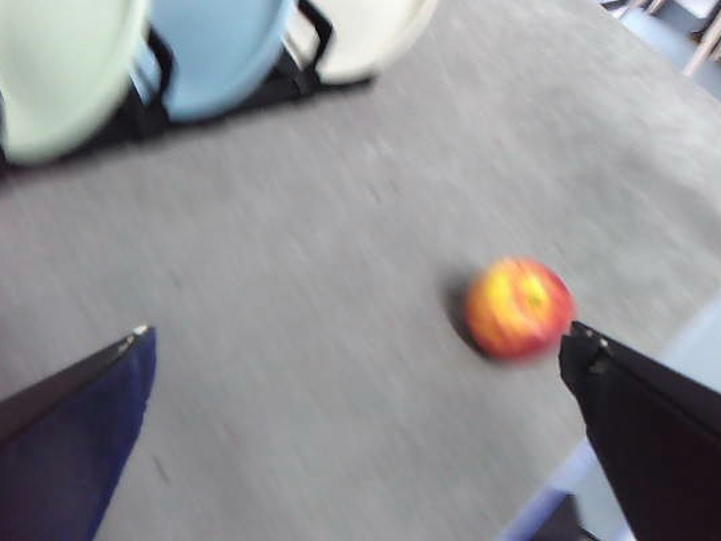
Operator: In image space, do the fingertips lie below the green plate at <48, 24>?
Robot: Yes.
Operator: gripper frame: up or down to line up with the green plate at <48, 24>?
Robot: Up.
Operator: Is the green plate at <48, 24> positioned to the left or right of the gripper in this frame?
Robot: Left.
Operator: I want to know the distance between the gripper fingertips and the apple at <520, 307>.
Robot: Around 0.311 meters.
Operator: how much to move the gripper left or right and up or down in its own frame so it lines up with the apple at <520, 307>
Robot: Right: 0.110 meters, down: 0.131 meters.
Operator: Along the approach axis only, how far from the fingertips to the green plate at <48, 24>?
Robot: Around 0.325 meters.
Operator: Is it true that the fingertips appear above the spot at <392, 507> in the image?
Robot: Yes.
